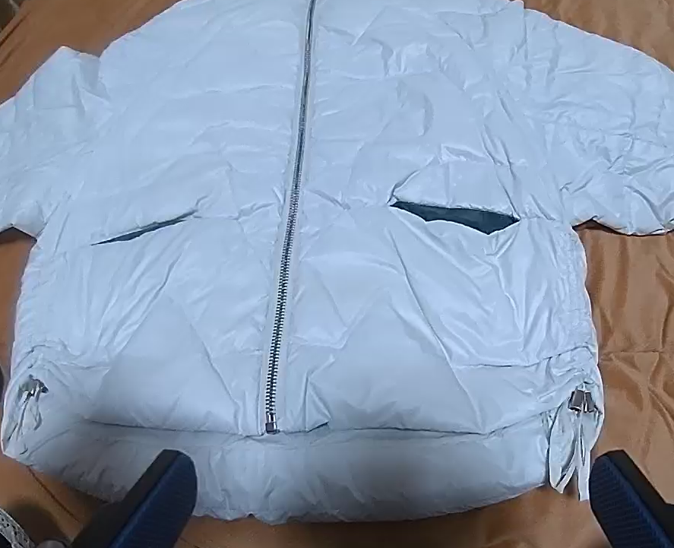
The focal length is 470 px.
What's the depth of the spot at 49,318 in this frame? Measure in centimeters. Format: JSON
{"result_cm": 50.7}
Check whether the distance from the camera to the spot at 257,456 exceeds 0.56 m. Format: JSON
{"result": false}
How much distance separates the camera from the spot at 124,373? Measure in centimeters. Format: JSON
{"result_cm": 44.4}
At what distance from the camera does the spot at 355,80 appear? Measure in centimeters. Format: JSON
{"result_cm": 63.4}
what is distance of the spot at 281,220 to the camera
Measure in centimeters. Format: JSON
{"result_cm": 53.8}
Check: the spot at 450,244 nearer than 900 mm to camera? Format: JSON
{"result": true}
